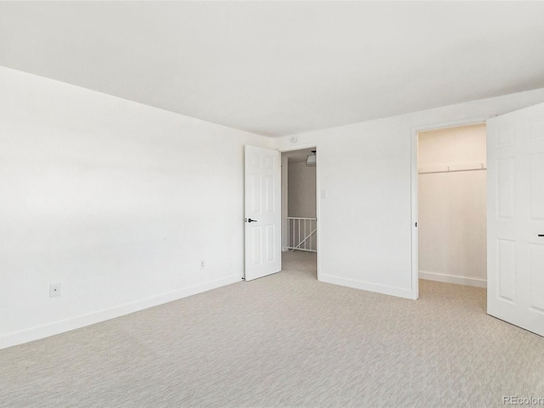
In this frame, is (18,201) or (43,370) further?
(18,201)

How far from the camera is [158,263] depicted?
11.1 feet

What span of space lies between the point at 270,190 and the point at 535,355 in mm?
3521

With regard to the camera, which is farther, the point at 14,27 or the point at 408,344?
the point at 408,344

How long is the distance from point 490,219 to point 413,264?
94 centimetres

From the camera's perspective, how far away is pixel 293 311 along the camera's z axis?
320 centimetres

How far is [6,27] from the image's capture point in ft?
5.94

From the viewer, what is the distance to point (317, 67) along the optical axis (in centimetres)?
242

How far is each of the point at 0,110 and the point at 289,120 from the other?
2953 millimetres

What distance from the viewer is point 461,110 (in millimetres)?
3387

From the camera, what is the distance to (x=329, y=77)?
261 cm

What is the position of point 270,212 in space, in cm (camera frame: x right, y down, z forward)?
(-4, 13, 484)

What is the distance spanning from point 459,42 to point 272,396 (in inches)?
104

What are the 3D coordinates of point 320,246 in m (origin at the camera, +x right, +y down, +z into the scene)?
(0.72, 0.64, 4.49)

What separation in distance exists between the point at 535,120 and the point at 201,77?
3.00 meters

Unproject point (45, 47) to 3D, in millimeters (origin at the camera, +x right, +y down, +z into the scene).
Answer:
(-1617, -1112, 2042)

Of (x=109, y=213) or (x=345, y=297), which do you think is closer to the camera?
(x=109, y=213)

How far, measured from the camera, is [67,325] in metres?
2.65

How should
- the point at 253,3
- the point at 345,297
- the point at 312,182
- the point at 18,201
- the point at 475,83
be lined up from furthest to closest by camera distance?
the point at 312,182 > the point at 345,297 > the point at 475,83 > the point at 18,201 > the point at 253,3

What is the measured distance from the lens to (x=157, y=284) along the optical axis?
338 cm

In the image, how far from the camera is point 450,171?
440 centimetres

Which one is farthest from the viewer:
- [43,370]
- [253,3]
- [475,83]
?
[475,83]

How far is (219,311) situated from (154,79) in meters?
2.40
